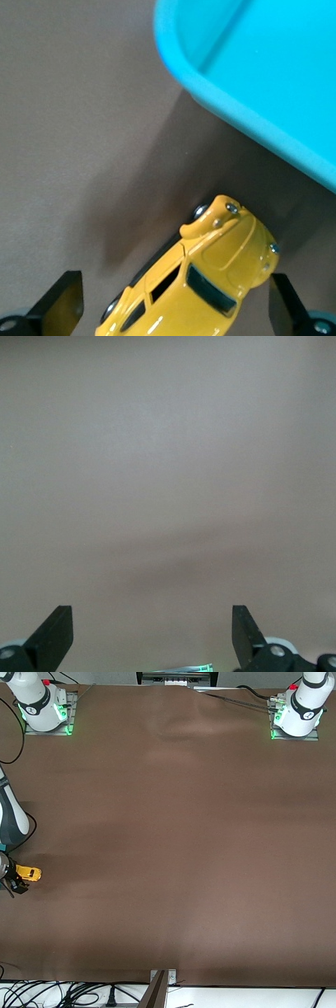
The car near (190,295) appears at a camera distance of 14 cm.
